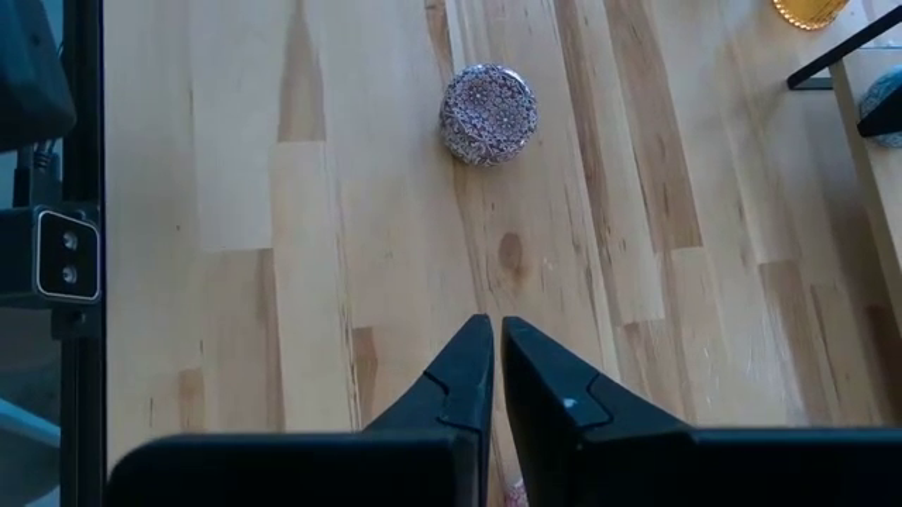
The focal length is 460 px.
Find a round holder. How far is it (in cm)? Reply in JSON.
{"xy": [489, 114], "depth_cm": 29.0}
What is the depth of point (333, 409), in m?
0.282
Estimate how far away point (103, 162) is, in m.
0.281
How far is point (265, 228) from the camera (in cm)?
29.1
